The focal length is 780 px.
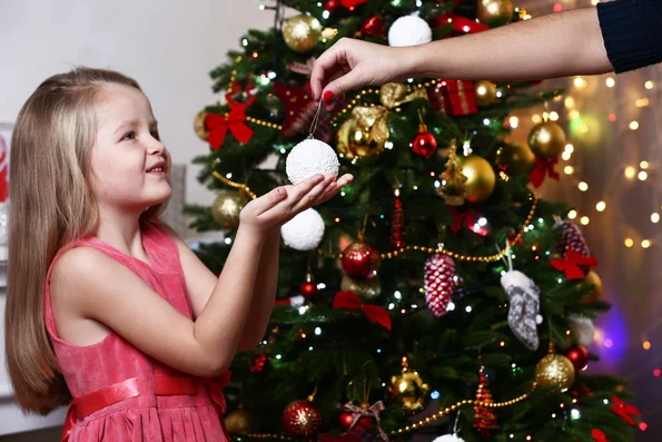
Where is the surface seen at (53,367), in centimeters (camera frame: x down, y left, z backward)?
(26, 50, -140)

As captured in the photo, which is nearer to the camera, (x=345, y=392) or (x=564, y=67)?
(x=564, y=67)

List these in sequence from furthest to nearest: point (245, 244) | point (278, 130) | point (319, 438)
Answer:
point (278, 130) → point (319, 438) → point (245, 244)

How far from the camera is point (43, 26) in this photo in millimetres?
2622

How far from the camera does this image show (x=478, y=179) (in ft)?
6.74

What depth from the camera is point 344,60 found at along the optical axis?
1339mm

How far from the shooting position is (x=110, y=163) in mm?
1354

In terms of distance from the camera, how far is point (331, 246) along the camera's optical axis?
6.97ft

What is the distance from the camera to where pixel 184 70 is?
3.03m

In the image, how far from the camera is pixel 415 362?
6.62 feet

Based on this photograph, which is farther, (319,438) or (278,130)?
(278,130)

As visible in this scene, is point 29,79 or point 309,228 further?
point 29,79

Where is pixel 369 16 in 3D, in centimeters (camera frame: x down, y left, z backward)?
(-57, -11, -216)

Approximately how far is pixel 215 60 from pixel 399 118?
1.34 meters

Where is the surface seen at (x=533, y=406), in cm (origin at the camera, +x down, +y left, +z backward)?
(50, -54, -207)

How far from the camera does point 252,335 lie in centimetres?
146

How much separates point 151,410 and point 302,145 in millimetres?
509

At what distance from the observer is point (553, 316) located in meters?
2.16

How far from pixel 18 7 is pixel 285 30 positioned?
0.98 meters

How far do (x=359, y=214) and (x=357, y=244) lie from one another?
9cm

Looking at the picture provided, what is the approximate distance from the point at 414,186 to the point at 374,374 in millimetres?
504

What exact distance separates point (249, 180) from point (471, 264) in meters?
0.68

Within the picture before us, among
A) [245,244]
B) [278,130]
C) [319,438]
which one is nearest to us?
[245,244]
